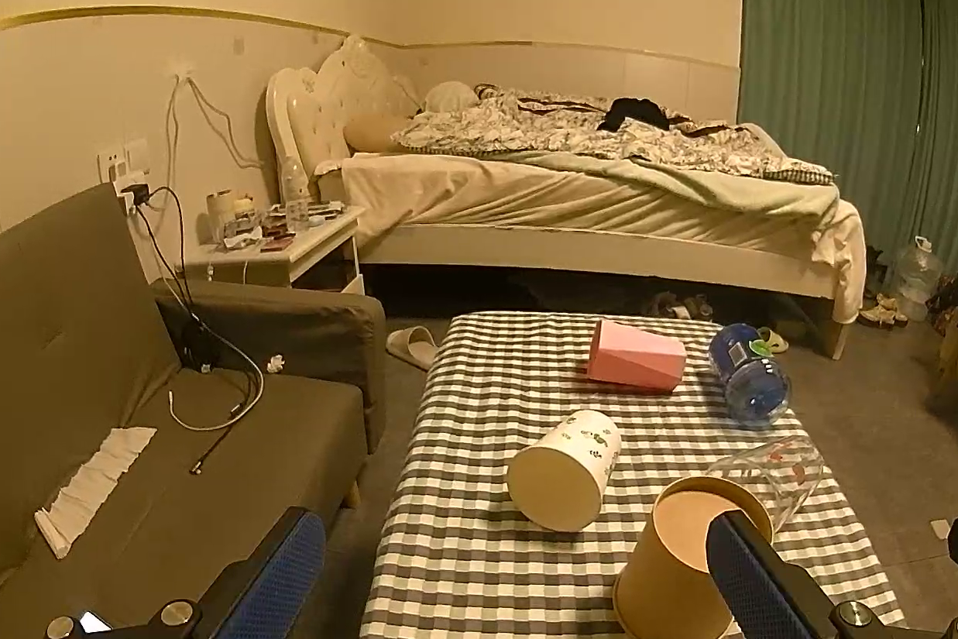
Input: I'm about to grab the pink box seen at [633, 356]. How wide is it, in cm? A rough figure will do.
Output: Around 6 cm
Input: Tell me the distance from the camera to the white printed paper cup seen at [560, 475]. (in cm) A rough figure will do.
Output: Around 32 cm
Input: So how far away from us is the pink box seen at [633, 356] in this picture, in cm? A rough figure will do.
Output: Around 46 cm
Input: Of the brown paper cup seen at [667, 601] and the blue bottle seen at [753, 381], which one is farther from the camera?
Output: The blue bottle
